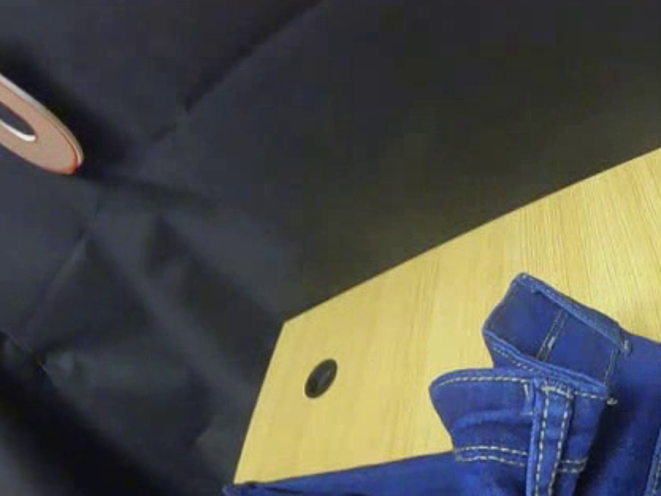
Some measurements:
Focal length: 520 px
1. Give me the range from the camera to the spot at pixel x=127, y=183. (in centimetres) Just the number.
56.3
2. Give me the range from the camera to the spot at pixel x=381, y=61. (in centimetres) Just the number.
38.6
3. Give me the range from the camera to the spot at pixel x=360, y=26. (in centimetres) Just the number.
36.4
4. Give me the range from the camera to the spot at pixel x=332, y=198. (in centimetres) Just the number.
52.9
